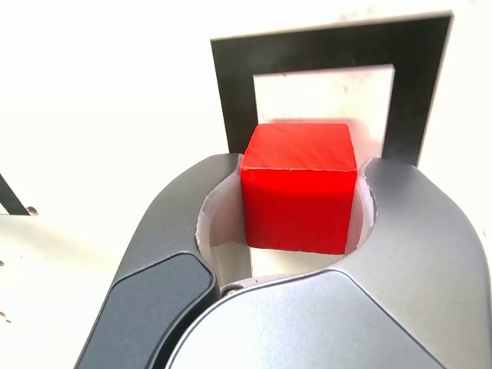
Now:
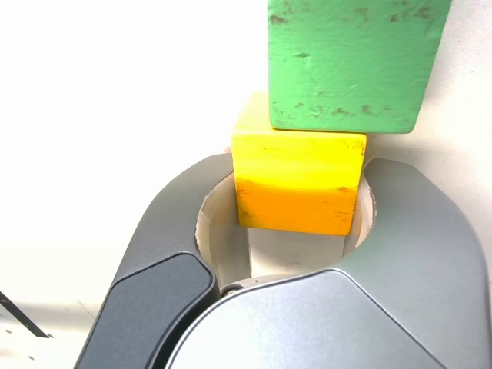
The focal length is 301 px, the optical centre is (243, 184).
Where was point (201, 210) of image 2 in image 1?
moved
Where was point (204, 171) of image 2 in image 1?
moved
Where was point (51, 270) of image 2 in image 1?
[48, 35]
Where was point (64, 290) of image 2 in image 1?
[68, 88]
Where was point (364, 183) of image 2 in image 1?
moved
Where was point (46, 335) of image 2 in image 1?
[25, 210]
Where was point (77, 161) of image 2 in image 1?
out of view
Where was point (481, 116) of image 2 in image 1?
out of view
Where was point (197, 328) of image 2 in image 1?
on the gripper
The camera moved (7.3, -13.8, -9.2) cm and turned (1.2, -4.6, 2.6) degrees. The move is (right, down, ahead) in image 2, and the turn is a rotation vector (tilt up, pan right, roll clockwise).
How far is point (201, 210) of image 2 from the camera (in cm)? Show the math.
In image 1: it moved, so can't triangulate
Depth ≈ 8.6 cm
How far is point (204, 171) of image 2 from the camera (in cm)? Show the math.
In image 1: it moved, so can't triangulate
Depth ≈ 10.3 cm
